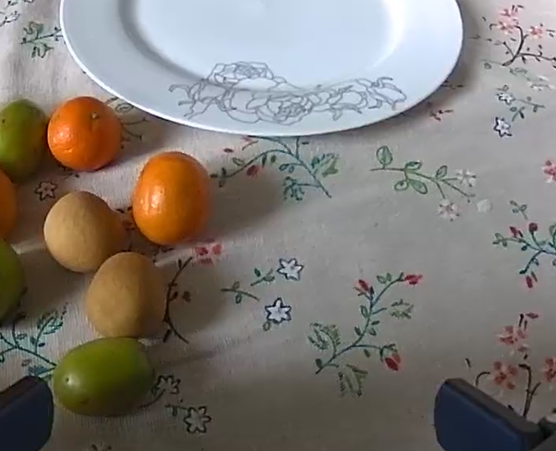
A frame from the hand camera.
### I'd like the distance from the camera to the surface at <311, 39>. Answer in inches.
11.0 in.

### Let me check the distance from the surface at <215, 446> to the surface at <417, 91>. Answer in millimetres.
169 mm.

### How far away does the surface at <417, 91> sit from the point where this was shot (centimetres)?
25.0 cm.

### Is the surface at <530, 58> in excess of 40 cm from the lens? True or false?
False.

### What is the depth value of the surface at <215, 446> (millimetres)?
172 mm.

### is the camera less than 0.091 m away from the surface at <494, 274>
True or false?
False.

